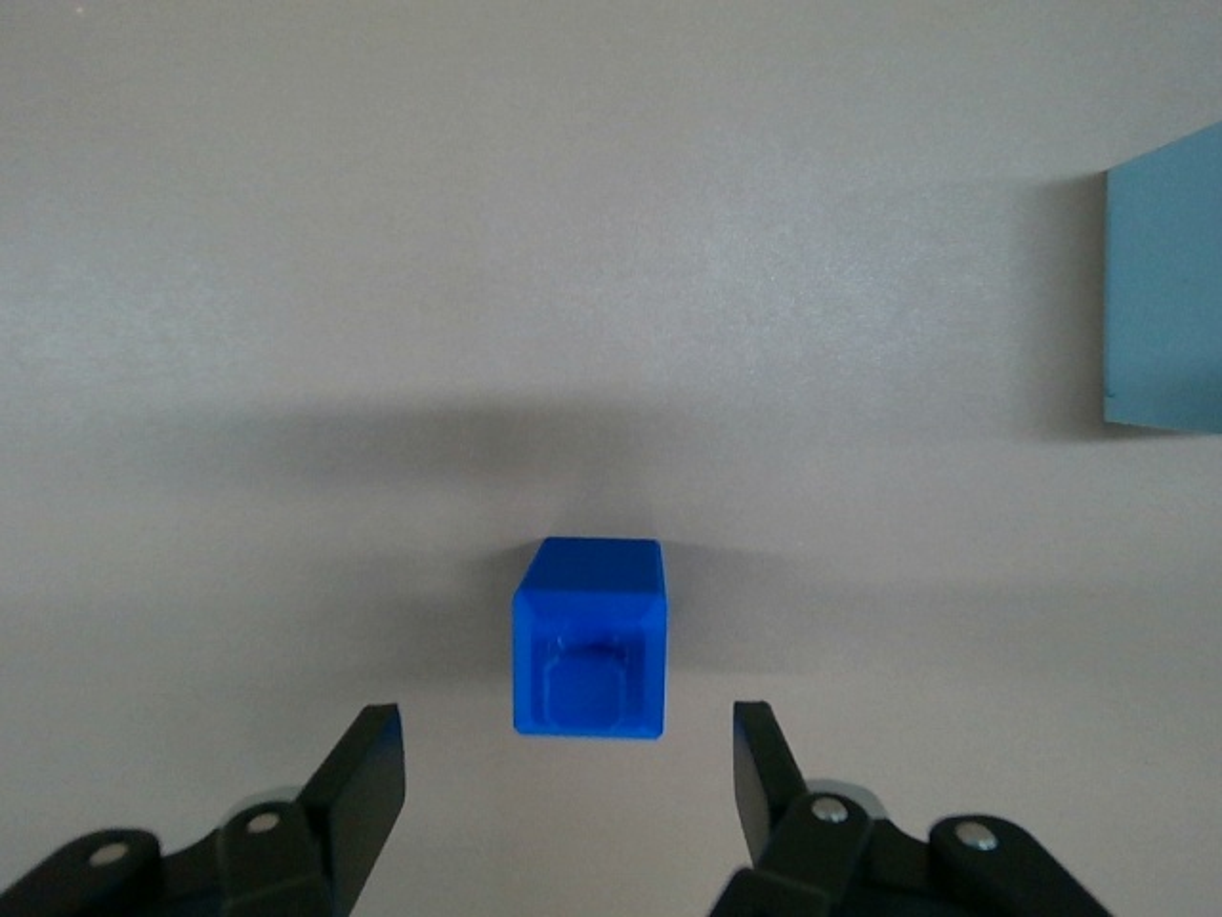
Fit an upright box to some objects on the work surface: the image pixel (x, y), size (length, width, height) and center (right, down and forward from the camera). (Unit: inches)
- blue plastic cube: [590, 616], [1.8, 1.7, 2.9], [-0.2, 2.1, 9.7] in

